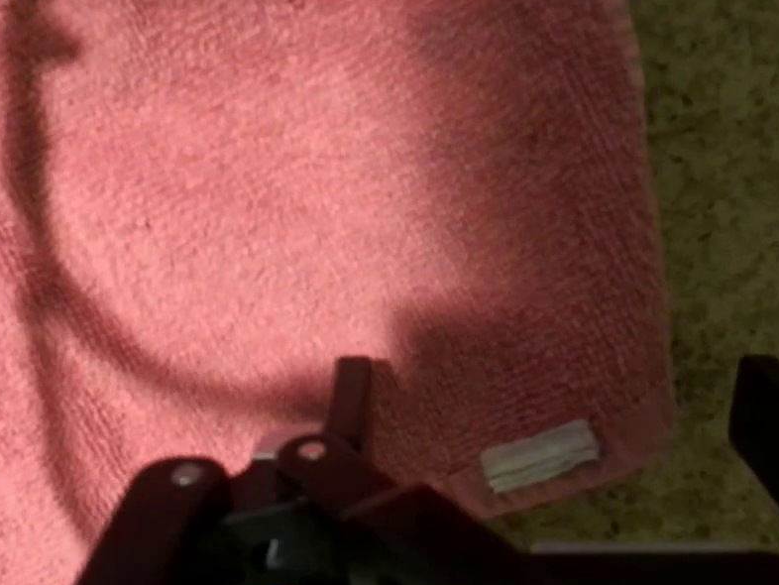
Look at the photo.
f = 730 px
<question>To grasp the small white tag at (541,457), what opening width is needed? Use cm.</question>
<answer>Probably around 1.0 centimeters.</answer>
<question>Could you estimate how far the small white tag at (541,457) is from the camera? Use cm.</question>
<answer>15.8 centimeters from the camera.</answer>
